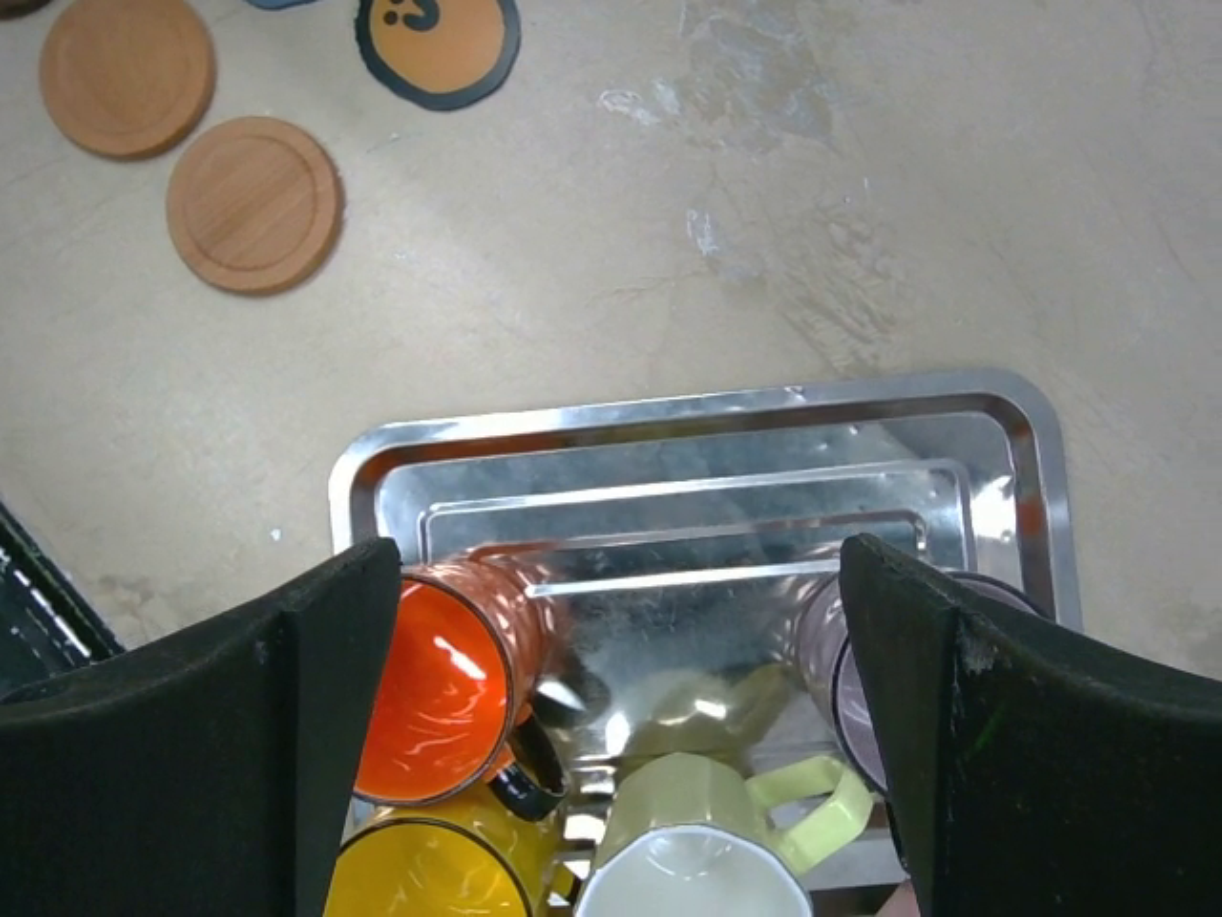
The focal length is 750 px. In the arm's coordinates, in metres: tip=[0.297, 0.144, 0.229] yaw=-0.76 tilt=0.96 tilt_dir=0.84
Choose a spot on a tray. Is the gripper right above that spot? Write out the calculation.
Tray: pixel (673, 514)
Going straight down, the gripper lands at: (642, 528)
Offset right in the image ≈ 0.015 m
Offset up in the image ≈ 0.006 m
Image right, in the arm's axes = (cos(yaw), sin(yaw)) = (cos(-0.76), sin(-0.76)) = (0.725, -0.689)
Image up, in the arm's axes = (-sin(yaw), cos(yaw)) = (0.689, 0.725)
Move = offset right · image right + offset up · image up = 0.015 · (0.725, -0.689) + 0.006 · (0.689, 0.725) = (0.015, -0.006) m
New position = tip + move = (0.297, 0.144) + (0.015, -0.006) = (0.312, 0.138) m
Distance to move = √(0.015² + (-0.006)²) = 0.016 m
Lined up (within 0.02 m)? 0.016 < 0.02, so yes
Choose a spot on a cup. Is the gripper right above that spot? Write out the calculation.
Cup: pixel (694, 845)
Going straight down, the gripper lands at: (642, 528)
Offset right in the image ≈ 0.020 m
Offset up in the image ≈ -0.108 m
Image right, in the arm's axes = (cos(yaw), sin(yaw)) = (cos(-0.76), sin(-0.76)) = (0.725, -0.689)
Image up, in the arm's axes = (-sin(yaw), cos(yaw)) = (0.689, 0.725)
Move = offset right · image right + offset up · image up = 0.020 · (0.725, -0.689) + (-0.108) · (0.689, 0.725) = (-0.060, -0.092) m
New position = tip + move = (0.297, 0.144) + (-0.060, -0.092) = (0.237, 0.052) m
Distance to move = √((-0.060)² + (-0.092)²) = 0.110 m
Lined up (within 0.02 m)? 0.110 ≥ 0.02, so no
